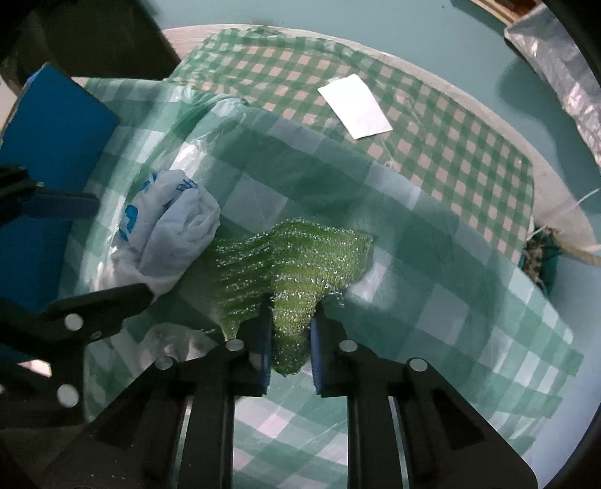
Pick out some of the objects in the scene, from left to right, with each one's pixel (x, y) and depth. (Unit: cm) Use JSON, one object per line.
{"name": "white plastic bag", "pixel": [168, 224], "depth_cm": 9.5}
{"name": "white paper piece", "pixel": [349, 97], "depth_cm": 47.2}

